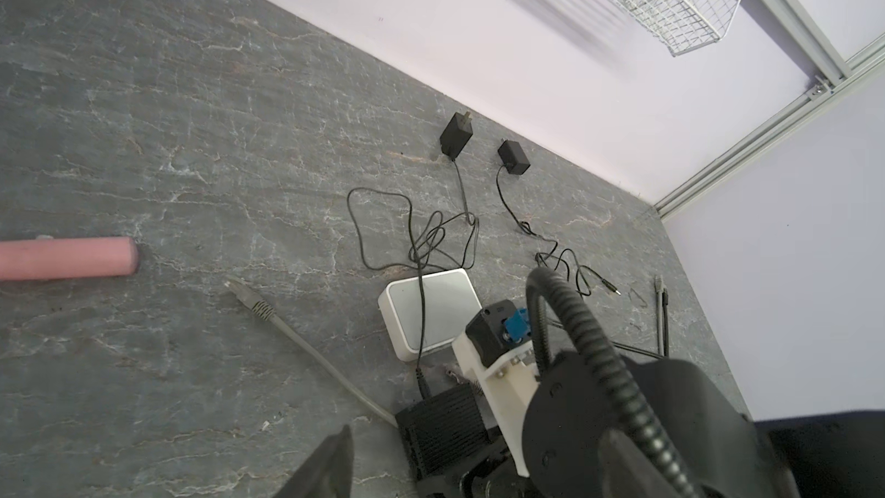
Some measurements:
The pink foam handle lies at roughly 23.0 cm from the camera.
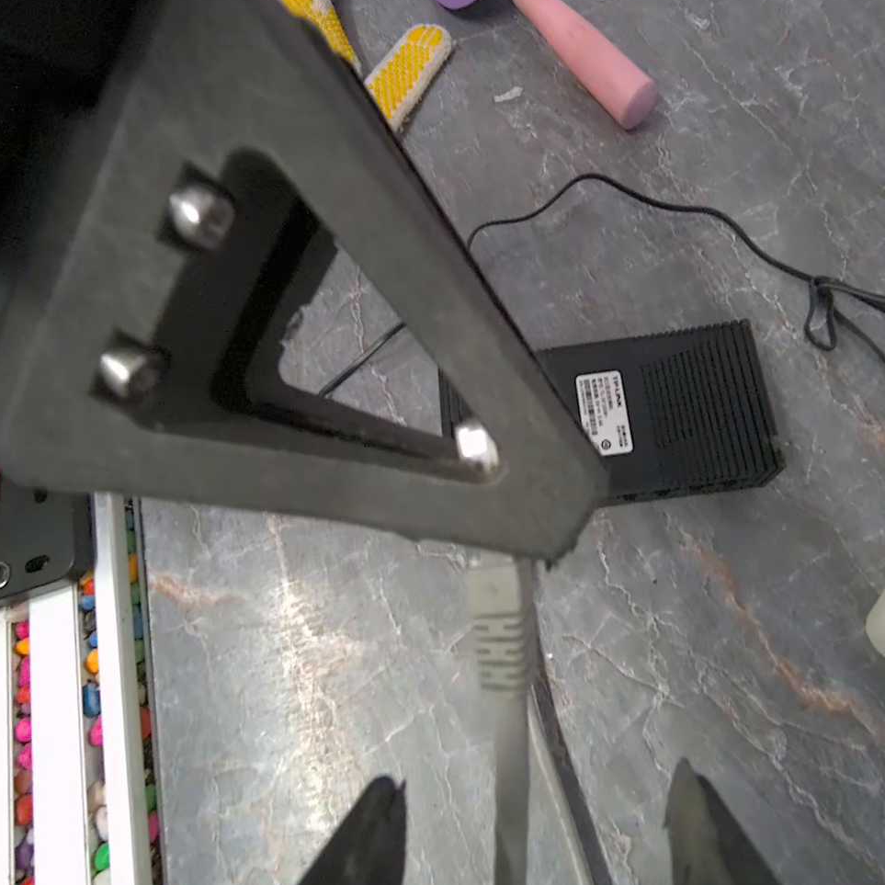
The black power lead at (822, 289) lies at roughly 30.6 cm from the camera.
